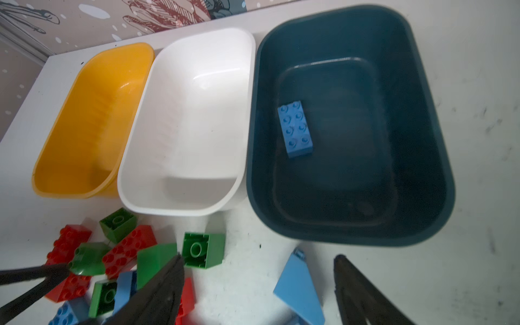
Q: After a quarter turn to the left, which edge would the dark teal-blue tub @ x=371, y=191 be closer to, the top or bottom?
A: top
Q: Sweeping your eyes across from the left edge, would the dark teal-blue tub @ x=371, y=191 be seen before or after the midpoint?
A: after
